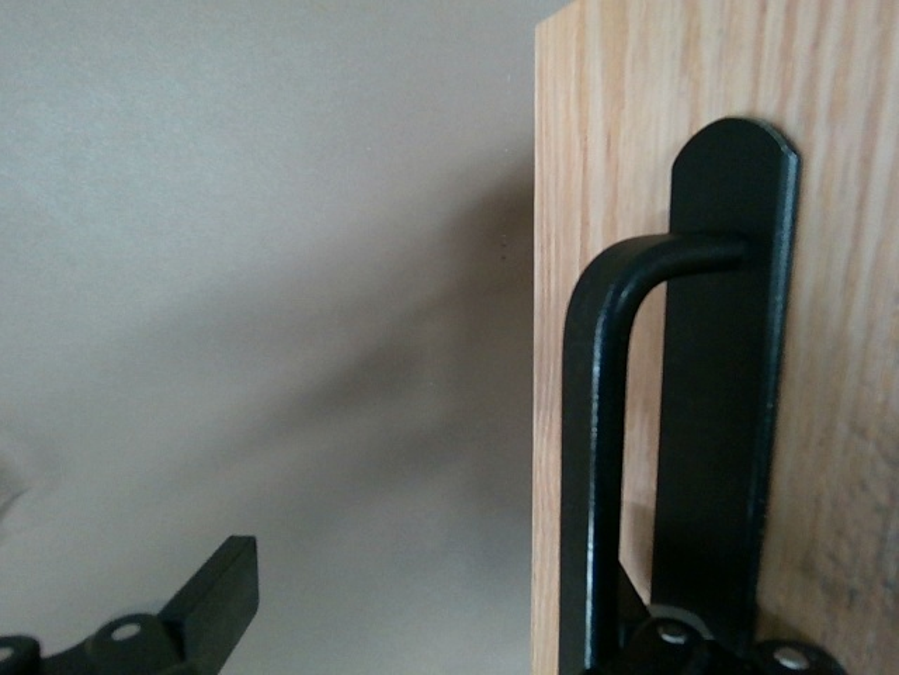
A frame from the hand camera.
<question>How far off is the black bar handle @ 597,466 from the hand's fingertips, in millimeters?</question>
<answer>84 mm</answer>
